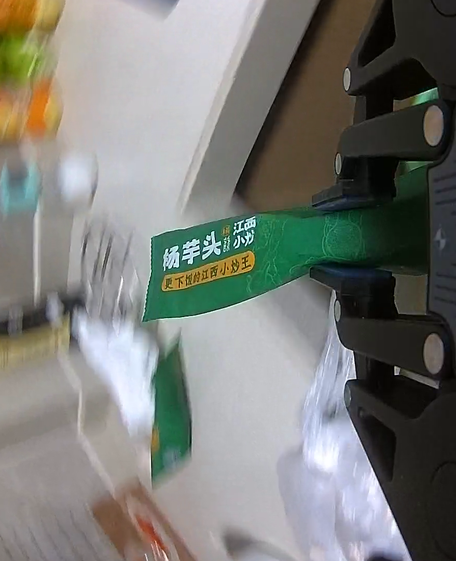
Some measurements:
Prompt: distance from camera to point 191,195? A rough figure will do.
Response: The camera's distance to point 191,195 comes out to 307 millimetres.

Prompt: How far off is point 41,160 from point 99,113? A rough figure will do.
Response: Taking depth into account, point 99,113 and point 41,160 are 125 millimetres apart.

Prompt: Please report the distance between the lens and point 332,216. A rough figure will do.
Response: The z-distance from the camera to point 332,216 is 120 millimetres.

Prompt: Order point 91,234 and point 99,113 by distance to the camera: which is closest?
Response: Of point 91,234 and point 99,113, the lower depth value goes to point 99,113.

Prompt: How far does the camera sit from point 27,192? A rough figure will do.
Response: Relative to the camera, point 27,192 sits at a depth of 394 millimetres.

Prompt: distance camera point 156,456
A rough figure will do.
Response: As far as I can tell, point 156,456 is 449 millimetres from the camera.

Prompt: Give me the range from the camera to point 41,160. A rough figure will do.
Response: The camera's distance to point 41,160 comes out to 467 millimetres.

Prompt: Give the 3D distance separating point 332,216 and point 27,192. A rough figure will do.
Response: A string stretched from point 332,216 to point 27,192 would measure 389 millimetres.

